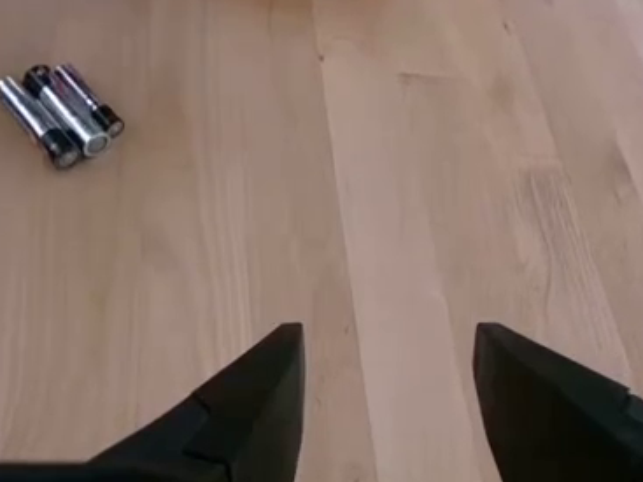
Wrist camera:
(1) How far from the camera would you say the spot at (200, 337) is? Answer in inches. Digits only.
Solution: 9.5
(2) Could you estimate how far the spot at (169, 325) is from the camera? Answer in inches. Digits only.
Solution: 9.5
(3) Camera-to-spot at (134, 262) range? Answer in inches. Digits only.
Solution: 9.9
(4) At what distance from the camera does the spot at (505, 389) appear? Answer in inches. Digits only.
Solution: 3.5
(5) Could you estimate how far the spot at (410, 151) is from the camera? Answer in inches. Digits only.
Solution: 12.3
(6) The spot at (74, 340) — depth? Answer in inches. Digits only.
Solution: 9.1
